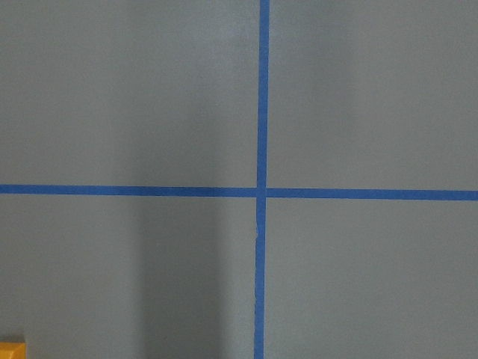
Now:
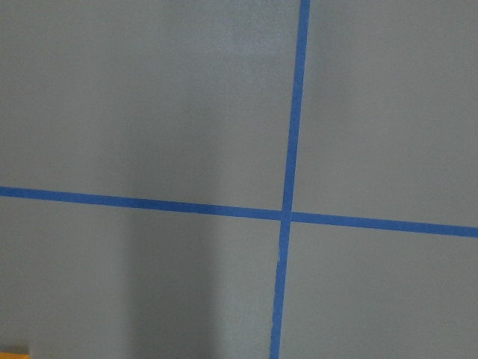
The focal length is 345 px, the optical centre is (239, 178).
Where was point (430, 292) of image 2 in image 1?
[410, 258]
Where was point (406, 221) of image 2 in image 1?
[380, 189]
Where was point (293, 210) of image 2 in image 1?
[267, 186]
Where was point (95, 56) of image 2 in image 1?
[69, 53]
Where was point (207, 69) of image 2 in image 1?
[175, 56]
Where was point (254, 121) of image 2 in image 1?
[223, 102]
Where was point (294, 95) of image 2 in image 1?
[261, 74]
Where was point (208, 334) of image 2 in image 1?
[193, 313]
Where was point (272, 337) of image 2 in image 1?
[256, 312]
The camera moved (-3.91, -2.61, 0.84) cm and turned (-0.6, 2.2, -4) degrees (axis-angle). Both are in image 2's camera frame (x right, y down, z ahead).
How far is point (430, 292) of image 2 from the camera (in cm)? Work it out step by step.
Same point in image 1: (410, 258)
Lens distortion: small
Corrected for the turn = (410, 258) rotated by (0.6, -2.2, 4) degrees = (388, 264)
Parallax in x = 388 - 430 = -42 px
Pixels from centre = 388 - 239 = 149 px
Depth = (focal length * move right - pixels from centre * move ahead) / parallax = (345 * (-3.91) - 149 * 0.84) / (-42) = (-1348.95 - 125.16) / (-42) = -1474.11 / (-42) = 35.1 cm
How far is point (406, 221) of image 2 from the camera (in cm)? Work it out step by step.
Same point in image 1: (380, 189)
Lens distortion: small
Corrected for the turn = (380, 189) rotated by (0.6, -2.2, 4) degrees = (364, 194)
Parallax in x = 364 - 406 = -42 px
Pixels from centre = 364 - 239 = 125 px
Depth = (focal length * move right - pixels from centre * move ahead) / parallax = (345 * (-3.91) - 125 * 0.84) / (-42) = (-1348.95 - 105) / (-42) = -1453.95 / (-42) = 34.6 cm
